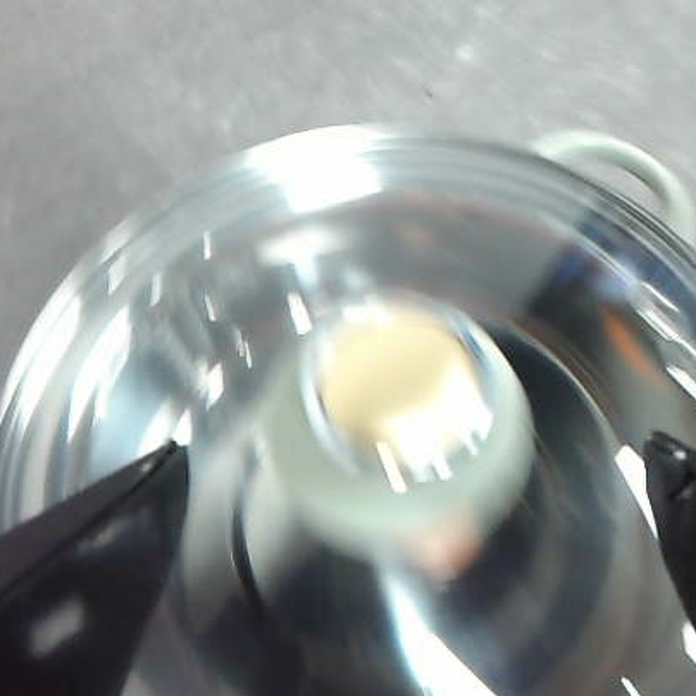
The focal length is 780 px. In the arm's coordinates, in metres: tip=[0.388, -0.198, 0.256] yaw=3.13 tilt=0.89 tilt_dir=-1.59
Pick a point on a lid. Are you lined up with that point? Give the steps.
Lid: pixel (371, 422)
Spot straight below the gripper: (418, 560)
Error right in the image: about -0.010 m
Error up in the image: about 0.024 m
Image right, in the arm's axes = (cos(yaw), sin(yaw)) = (cos(3.13), sin(3.13)) = (-1.000, 0.012)
Image up, in the arm's axes = (-sin(yaw), cos(yaw)) = (-0.012, -1.000)
Move = error right * image right + error up * image up = -0.010 * (-1.000, 0.012) + 0.024 * (-0.012, -1.000) = (0.010, -0.024) m
Goal = tip + move = (0.388, -0.198) + (0.010, -0.024) = (0.398, -0.222) m
Distance to move = sqrt(0.010^2 + (-0.024)^2) = 0.026 m
Lined up (within 0.02 m)? 0.026 >= 0.02, so no
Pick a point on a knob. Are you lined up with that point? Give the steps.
Knob: pixel (407, 410)
Spot straight below the gripper: (418, 560)
Error right in the image: about -0.002 m
Error up in the image: about 0.027 m
Image right, in the arm's axes = (cos(yaw), sin(yaw)) = (cos(3.13), sin(3.13)) = (-1.000, 0.012)
Image up, in the arm's axes = (-sin(yaw), cos(yaw)) = (-0.012, -1.000)
Move = error right * image right + error up * image up = -0.002 * (-1.000, 0.012) + 0.027 * (-0.012, -1.000) = (0.002, -0.027) m
Goal = tip + move = (0.388, -0.198) + (0.002, -0.027) = (0.390, -0.225) m
Distance to move = sqrt(0.002^2 + (-0.027)^2) = 0.027 m
Lined up (within 0.02 m)? 0.027 >= 0.02, so no
